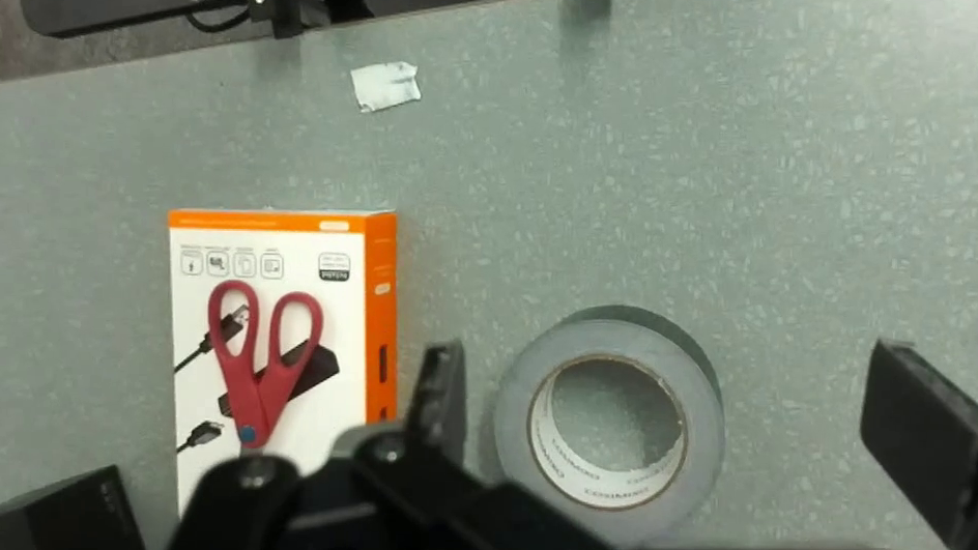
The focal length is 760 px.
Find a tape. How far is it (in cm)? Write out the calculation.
Pixel: (629, 503)
Endpoints: (520, 354), (714, 480)
Apparent size = √((714 - 520)² + (480 - 354)²) = 231 px
Real size ≈ 11.4 cm
Depth = focal length × real size / apparent size = 760 × 11.4 / 231 = 37.5 cm
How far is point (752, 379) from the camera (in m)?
0.415
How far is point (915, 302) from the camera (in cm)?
39.0
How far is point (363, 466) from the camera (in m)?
0.112
